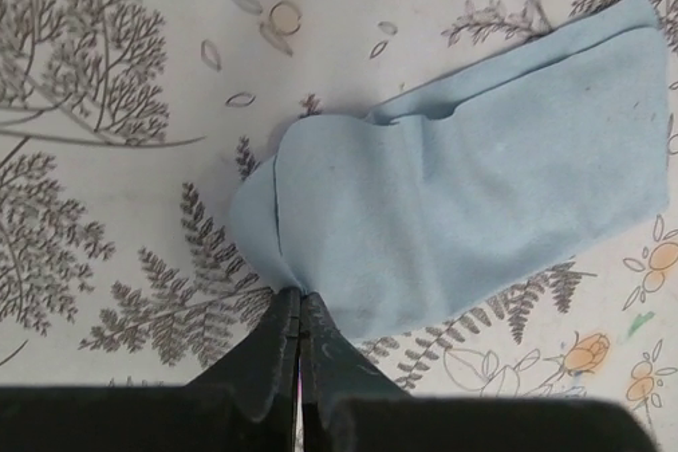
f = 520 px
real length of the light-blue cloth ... 0.133 metres
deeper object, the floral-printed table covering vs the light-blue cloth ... the light-blue cloth
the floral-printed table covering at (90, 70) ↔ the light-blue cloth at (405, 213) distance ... 0.088 metres
